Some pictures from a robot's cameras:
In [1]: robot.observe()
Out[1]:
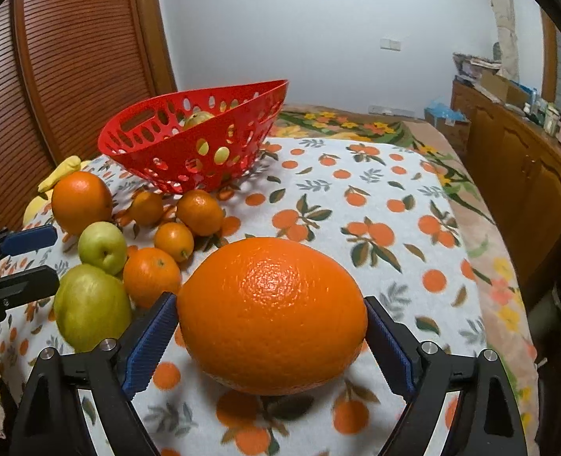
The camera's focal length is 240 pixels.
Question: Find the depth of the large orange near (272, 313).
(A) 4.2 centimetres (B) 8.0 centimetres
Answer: B

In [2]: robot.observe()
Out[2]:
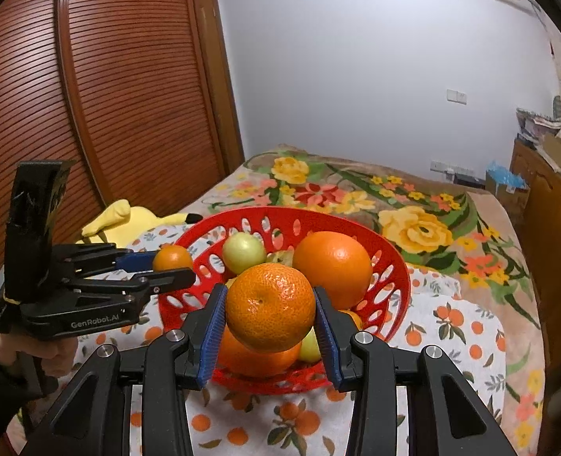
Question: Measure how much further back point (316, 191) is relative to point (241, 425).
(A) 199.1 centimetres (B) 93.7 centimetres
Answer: B

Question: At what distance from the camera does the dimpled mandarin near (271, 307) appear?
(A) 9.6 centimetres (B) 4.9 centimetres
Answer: A

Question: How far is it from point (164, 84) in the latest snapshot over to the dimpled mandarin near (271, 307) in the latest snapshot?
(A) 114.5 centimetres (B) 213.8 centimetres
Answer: A

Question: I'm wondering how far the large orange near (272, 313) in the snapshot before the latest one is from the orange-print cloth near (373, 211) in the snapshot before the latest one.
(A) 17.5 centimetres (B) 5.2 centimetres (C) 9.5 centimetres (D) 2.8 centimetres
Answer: A

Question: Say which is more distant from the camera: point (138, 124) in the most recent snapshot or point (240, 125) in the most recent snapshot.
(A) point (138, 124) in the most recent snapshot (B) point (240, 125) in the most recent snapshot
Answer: B

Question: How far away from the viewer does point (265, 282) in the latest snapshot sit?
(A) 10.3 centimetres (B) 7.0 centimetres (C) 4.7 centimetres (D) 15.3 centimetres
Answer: A

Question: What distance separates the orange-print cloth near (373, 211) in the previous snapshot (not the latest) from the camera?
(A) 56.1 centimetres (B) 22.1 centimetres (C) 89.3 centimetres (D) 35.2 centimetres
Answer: B

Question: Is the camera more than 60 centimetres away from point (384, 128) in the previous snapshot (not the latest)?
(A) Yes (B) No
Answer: A

